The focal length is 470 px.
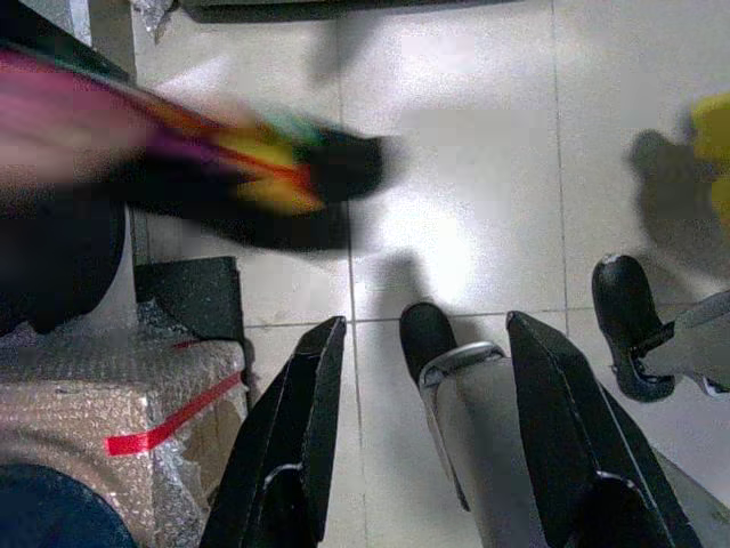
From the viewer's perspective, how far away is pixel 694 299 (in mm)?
602

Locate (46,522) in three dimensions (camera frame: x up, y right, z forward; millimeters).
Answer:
(-203, -258, 372)

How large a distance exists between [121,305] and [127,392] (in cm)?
23.5

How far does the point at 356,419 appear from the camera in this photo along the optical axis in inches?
25.06

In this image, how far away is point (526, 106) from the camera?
0.600 metres

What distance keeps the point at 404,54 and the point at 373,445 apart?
529 mm

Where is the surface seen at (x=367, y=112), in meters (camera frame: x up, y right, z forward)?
(0.211, 0.002, 0.614)

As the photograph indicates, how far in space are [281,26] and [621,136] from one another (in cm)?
47.2

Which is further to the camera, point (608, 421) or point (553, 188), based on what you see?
point (553, 188)

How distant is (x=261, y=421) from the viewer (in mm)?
78

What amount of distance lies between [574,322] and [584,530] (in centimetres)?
59.1

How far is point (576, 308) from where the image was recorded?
0.611 metres

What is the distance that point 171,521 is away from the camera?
0.411 meters

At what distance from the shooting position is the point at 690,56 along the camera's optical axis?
0.579 meters

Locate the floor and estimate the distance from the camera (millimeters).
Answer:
(456, 171), 609 millimeters

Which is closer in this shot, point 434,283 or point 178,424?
point 178,424

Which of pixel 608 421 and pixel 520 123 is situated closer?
pixel 608 421

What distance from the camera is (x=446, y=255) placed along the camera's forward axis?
618 mm
